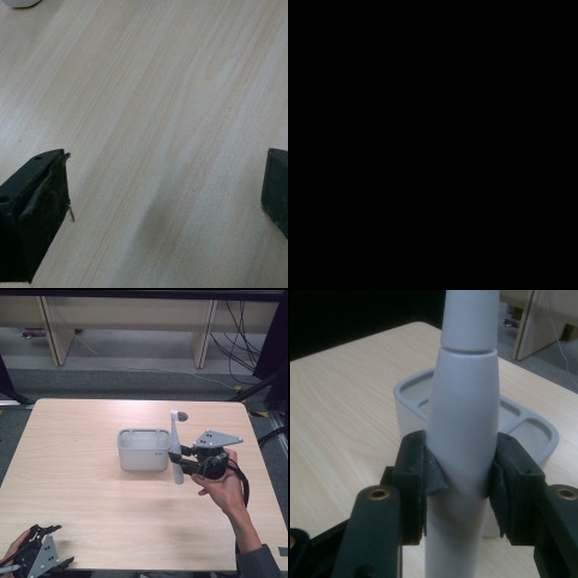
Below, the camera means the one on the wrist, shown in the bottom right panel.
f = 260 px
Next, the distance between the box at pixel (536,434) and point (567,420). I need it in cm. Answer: 20 cm.
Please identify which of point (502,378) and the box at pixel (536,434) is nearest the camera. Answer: The box at pixel (536,434).
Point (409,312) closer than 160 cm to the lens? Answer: Yes.
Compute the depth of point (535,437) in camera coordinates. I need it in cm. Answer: 23 cm.
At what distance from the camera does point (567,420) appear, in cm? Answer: 40 cm.
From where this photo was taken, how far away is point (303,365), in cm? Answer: 49 cm.
